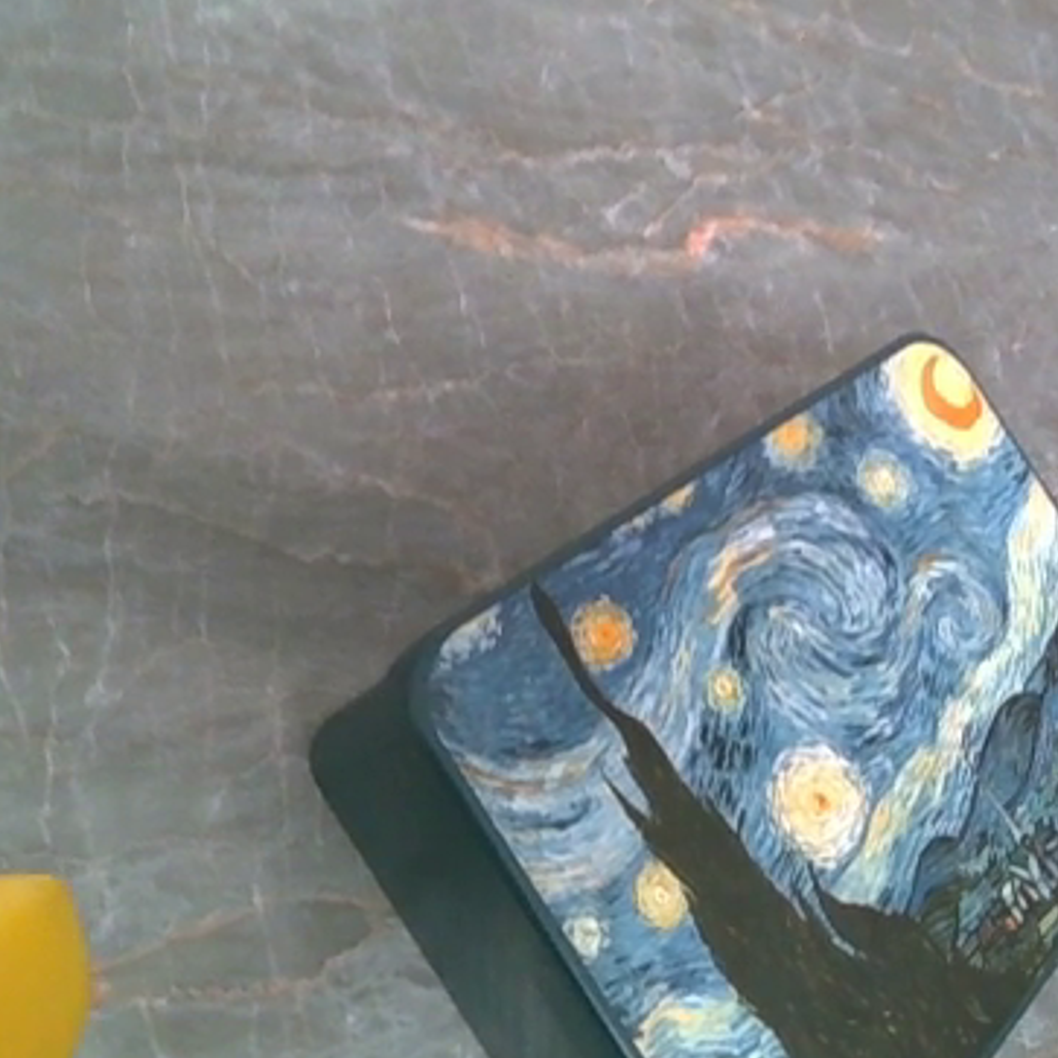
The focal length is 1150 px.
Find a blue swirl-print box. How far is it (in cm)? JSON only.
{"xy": [817, 747], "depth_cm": 22.6}
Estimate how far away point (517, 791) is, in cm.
19.3
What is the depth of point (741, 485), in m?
0.239
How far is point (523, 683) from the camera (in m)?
0.201
